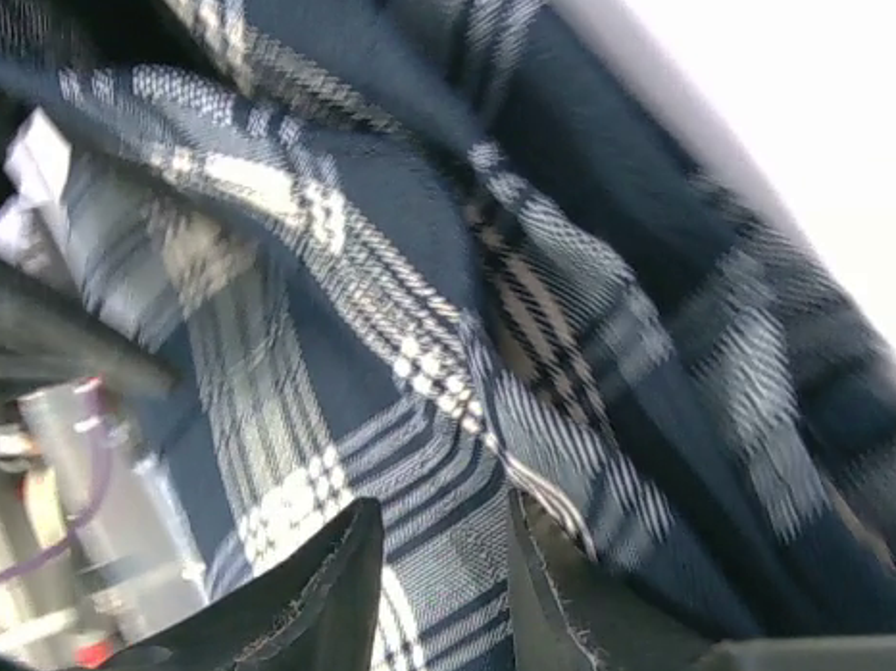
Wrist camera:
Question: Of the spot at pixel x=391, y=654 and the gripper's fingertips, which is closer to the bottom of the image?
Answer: the spot at pixel x=391, y=654

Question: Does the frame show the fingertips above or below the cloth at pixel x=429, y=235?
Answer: below

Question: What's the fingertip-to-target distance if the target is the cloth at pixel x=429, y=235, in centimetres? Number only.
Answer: 5.3

